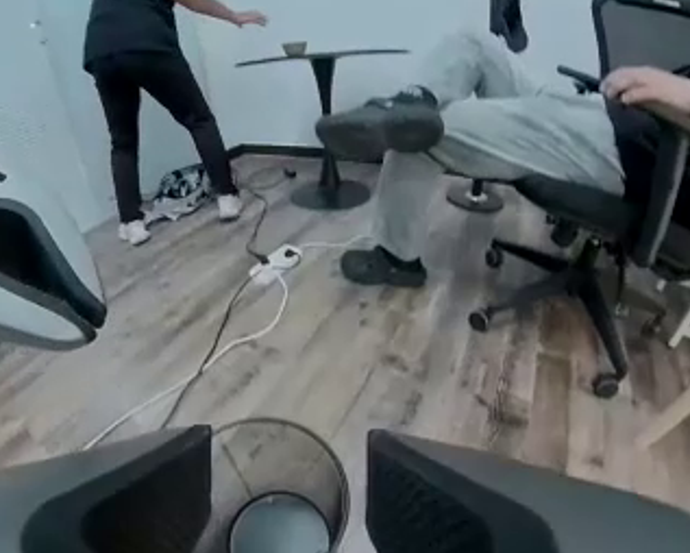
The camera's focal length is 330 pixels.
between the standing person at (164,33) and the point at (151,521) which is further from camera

standing person at (164,33)

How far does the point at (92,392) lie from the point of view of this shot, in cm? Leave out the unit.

74.0

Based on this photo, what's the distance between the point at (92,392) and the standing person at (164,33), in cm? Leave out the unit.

138.8

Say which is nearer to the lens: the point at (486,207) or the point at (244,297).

point at (244,297)

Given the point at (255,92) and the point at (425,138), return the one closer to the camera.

point at (425,138)

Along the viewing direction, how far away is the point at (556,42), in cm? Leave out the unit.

131.9

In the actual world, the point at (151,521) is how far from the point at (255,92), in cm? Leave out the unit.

268.4

